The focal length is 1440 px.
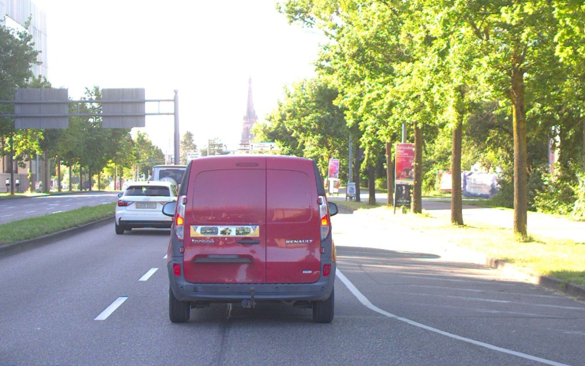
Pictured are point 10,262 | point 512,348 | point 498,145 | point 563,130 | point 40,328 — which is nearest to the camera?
point 512,348

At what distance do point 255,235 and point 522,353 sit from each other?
2881 millimetres

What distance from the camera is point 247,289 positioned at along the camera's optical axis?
14.2 meters

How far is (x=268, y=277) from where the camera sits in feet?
46.7

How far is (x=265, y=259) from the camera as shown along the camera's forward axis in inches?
560

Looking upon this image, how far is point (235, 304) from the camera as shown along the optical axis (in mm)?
14171

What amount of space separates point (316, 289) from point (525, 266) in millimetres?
11268

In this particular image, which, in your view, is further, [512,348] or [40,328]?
[40,328]

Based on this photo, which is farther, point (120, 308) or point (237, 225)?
point (120, 308)

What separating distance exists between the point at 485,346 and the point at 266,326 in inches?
103

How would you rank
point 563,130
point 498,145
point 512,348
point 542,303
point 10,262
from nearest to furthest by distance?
point 512,348
point 542,303
point 10,262
point 563,130
point 498,145

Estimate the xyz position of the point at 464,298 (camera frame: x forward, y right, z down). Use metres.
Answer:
(19.18, 2.27, 1.53)

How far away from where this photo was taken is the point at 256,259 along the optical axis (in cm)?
1425

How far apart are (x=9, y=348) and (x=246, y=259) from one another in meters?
2.56

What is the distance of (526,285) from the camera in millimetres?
22096

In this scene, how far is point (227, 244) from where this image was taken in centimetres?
1422

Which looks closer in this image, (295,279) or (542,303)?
(295,279)

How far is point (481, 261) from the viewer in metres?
28.0

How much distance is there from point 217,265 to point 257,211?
2.18 feet

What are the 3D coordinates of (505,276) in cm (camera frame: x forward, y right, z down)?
(2436, 359, 156)

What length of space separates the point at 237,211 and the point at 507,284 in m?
8.75

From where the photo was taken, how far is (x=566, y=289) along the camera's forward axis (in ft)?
69.0

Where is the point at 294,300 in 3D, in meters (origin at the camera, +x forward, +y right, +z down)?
(14.25, 0.02, 1.15)
